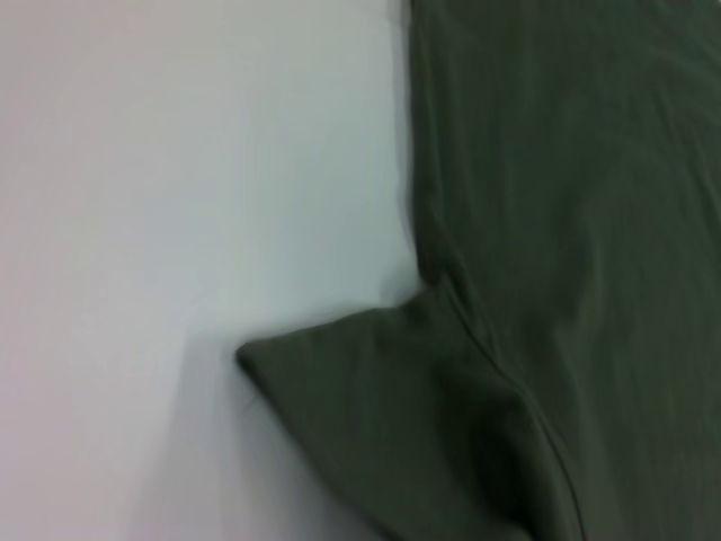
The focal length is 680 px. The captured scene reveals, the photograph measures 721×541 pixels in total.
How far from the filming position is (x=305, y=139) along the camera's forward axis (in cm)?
28.9

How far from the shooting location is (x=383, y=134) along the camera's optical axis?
318 millimetres

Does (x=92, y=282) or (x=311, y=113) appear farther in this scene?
(x=311, y=113)

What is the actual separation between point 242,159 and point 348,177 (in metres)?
0.049

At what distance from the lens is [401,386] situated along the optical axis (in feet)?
0.865

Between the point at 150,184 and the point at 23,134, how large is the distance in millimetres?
42

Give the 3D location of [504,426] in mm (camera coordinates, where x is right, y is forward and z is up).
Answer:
(61, 276, -61)

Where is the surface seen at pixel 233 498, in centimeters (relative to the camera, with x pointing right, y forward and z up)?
(-3.6, 21.1, -6.9)

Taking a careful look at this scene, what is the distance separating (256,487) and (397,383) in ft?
0.233

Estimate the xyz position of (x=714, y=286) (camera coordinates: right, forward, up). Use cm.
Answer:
(21.6, 41.4, -0.8)

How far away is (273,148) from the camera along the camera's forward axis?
10.93 inches

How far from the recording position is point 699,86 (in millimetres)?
531

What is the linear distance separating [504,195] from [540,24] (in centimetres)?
16.0

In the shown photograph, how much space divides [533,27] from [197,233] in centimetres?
28.9

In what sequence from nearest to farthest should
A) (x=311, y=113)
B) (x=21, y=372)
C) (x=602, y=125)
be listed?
(x=21, y=372)
(x=311, y=113)
(x=602, y=125)

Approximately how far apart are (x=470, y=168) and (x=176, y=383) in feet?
0.609

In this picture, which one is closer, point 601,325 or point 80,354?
point 80,354

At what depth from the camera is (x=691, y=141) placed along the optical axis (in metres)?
0.482

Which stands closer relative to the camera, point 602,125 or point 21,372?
point 21,372

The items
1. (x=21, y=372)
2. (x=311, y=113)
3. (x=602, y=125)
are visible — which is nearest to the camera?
(x=21, y=372)

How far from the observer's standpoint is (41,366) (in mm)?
197

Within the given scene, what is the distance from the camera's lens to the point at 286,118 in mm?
289

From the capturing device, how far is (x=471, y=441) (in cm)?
27.0
